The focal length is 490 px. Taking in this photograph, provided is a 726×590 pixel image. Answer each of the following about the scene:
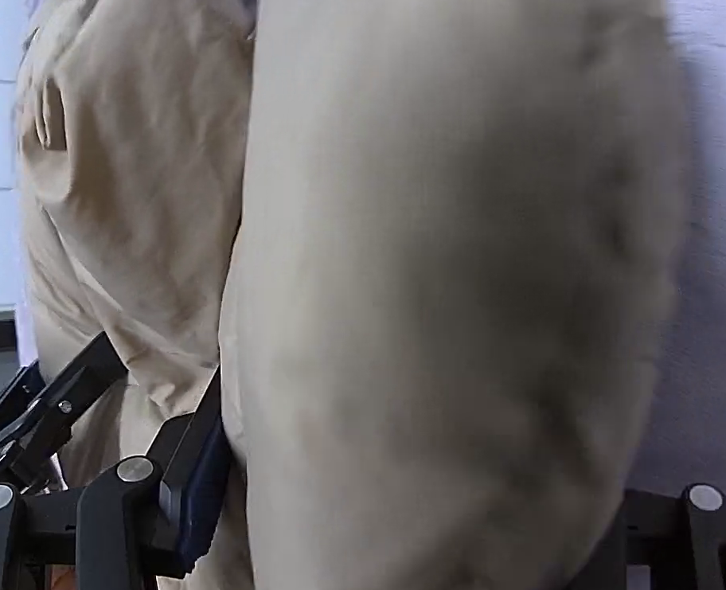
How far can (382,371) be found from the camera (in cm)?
6.6

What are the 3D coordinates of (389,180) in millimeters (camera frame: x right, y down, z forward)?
(4, -15, 63)

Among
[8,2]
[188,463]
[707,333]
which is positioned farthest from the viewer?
[8,2]

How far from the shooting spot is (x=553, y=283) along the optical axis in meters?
0.062

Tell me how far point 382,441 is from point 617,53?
65 mm

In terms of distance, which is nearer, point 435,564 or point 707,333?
point 435,564

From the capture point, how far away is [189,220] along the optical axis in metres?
0.156

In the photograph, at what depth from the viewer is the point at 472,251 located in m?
0.062

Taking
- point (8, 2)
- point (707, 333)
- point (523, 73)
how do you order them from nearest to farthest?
point (523, 73) < point (707, 333) < point (8, 2)

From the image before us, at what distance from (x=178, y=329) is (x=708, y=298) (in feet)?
0.556

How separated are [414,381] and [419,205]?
0.076ft

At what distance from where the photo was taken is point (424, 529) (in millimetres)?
65

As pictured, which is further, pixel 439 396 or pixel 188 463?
pixel 188 463

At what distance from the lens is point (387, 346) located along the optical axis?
6.6 cm

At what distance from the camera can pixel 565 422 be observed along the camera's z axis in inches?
2.53

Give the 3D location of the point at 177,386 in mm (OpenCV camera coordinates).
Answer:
(-70, 36, 176)

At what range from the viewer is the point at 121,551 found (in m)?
0.063

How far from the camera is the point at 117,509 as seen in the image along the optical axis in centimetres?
7.2

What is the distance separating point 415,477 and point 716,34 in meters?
0.139

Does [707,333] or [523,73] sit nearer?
[523,73]

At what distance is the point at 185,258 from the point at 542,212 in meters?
0.128

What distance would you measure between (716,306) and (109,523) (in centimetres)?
15.1

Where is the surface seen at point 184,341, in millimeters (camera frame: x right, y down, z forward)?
(-63, 17, 165)
